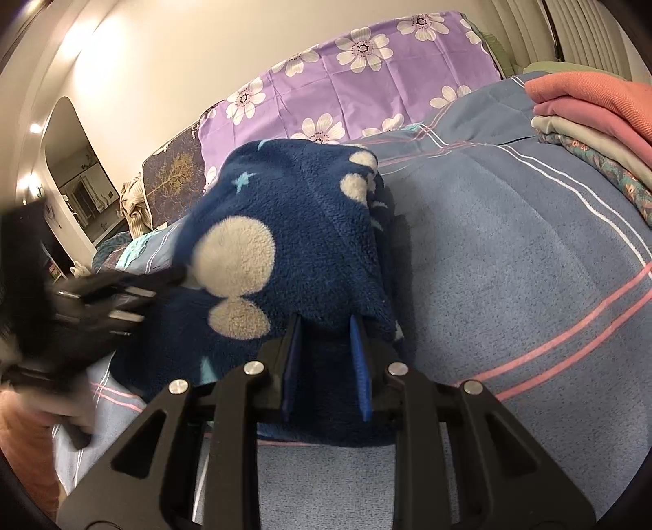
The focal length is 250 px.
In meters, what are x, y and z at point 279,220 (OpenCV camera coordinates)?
(-0.024, -0.020, 0.125)

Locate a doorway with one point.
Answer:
(78, 179)

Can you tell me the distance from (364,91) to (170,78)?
3.797 feet

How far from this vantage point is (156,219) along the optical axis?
49.20 inches

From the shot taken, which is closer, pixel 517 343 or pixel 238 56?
pixel 517 343

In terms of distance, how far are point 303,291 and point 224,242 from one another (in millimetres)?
57

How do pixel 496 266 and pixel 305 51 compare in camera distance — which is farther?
pixel 305 51

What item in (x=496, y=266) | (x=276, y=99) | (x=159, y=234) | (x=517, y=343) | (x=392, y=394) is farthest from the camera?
(x=276, y=99)

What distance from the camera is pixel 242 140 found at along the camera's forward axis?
3.321 ft

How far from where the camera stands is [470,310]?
4.67 inches

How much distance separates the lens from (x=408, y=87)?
78.3cm

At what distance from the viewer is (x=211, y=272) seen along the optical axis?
13.0cm

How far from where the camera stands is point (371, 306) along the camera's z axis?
0.341 feet

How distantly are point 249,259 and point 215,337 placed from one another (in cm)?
4.2

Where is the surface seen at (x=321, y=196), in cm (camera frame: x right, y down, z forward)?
(-0.3, -3.3, 12.6)

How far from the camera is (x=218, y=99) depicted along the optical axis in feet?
3.420

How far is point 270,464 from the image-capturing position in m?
0.101

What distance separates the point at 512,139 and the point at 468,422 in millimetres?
500
